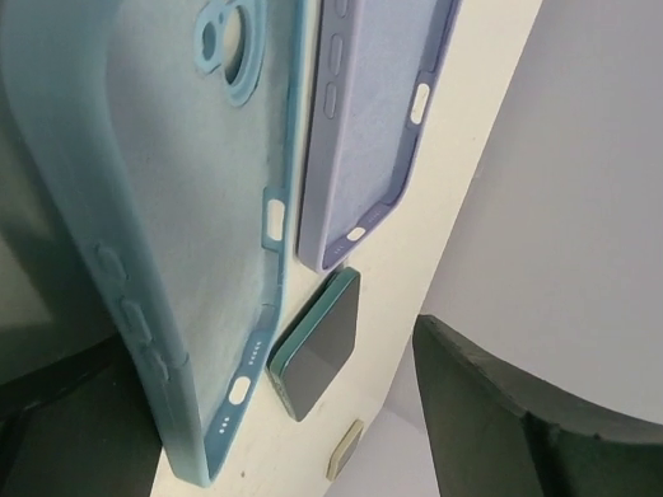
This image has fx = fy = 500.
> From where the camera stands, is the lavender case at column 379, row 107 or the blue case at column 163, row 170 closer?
the blue case
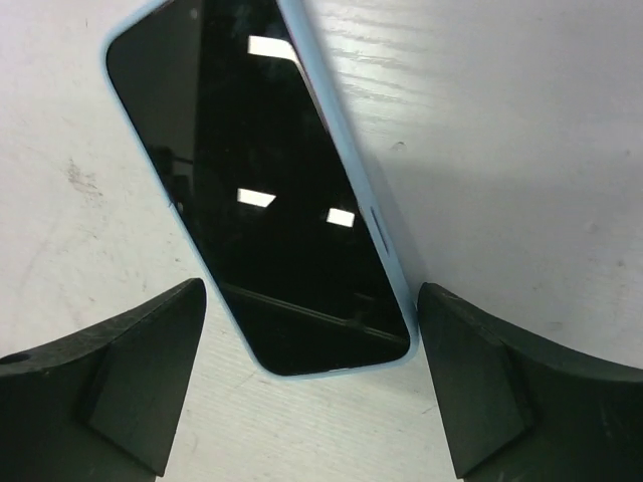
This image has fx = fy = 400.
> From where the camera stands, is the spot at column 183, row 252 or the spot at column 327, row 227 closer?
the spot at column 327, row 227
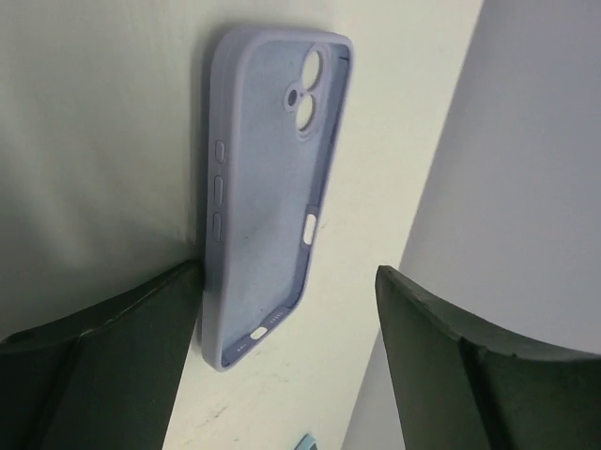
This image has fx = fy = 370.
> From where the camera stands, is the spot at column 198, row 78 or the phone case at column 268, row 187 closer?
the spot at column 198, row 78
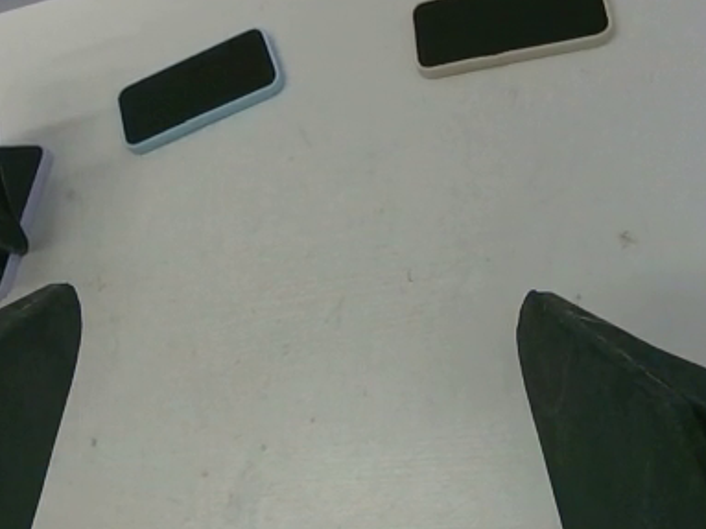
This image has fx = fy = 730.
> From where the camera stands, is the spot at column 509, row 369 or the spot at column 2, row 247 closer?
the spot at column 509, row 369
